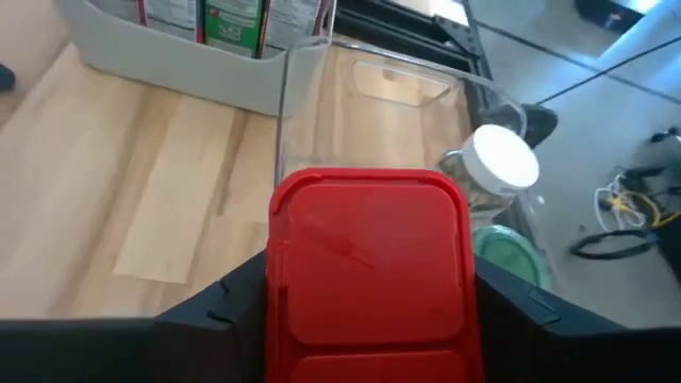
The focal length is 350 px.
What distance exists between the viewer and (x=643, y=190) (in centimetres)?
194.0

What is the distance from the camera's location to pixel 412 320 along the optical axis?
2.88 inches

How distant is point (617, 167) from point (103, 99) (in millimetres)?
2585

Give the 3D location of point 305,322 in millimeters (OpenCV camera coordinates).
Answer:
(-7, 27, 71)

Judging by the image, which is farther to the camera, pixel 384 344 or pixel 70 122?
pixel 70 122

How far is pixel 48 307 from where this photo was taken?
0.607 feet

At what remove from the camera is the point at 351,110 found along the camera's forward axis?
0.343 m

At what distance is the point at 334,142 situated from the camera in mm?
314

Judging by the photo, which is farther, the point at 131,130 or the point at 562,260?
the point at 562,260

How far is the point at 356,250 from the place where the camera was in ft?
0.246

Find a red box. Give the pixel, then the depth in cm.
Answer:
[370,265], 7.5 cm

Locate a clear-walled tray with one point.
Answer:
(309, 64)

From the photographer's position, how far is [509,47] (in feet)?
7.989

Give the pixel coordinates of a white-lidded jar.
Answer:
(500,160)

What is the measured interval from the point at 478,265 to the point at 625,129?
3.001 metres

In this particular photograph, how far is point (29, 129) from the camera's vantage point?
9.03 inches

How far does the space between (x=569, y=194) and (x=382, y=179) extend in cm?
206.8

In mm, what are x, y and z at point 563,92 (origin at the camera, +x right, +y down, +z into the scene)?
(1498, -673, 2273)

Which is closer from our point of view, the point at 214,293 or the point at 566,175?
the point at 214,293

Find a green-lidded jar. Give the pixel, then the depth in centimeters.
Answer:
(509, 255), 17.3 centimeters

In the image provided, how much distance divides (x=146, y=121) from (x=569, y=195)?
201.8 centimetres
